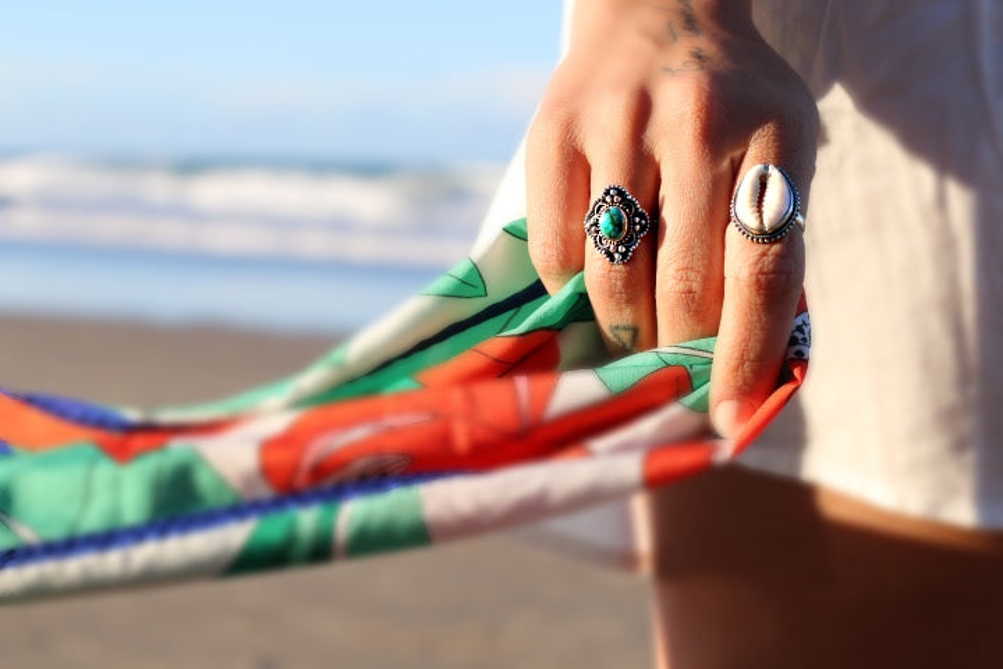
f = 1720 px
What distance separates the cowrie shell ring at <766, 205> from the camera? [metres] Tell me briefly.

About 0.474 m from the camera.

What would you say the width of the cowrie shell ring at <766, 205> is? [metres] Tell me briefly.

Maybe 0.019 m.

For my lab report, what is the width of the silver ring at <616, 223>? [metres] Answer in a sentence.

My estimate is 0.018 m.

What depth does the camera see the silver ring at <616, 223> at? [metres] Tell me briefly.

Maybe 0.485 m.

